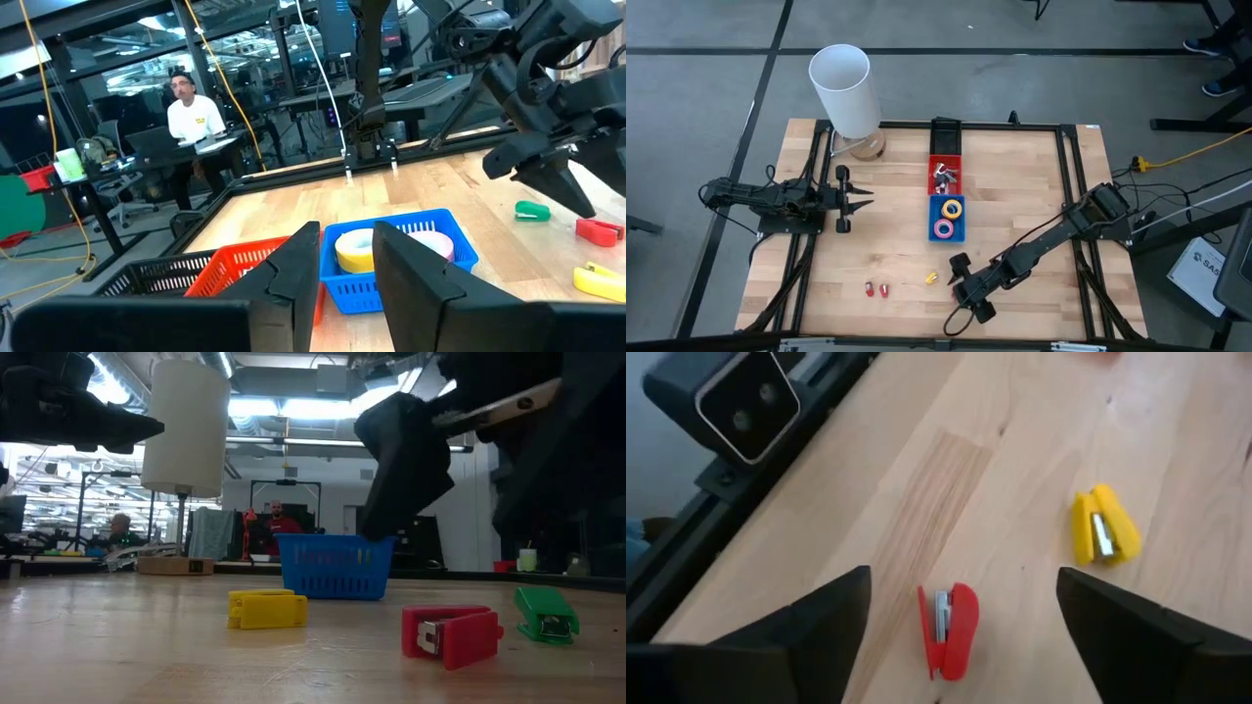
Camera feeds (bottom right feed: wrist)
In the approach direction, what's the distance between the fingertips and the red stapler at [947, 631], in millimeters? roughly 13 millimeters
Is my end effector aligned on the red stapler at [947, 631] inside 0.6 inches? no
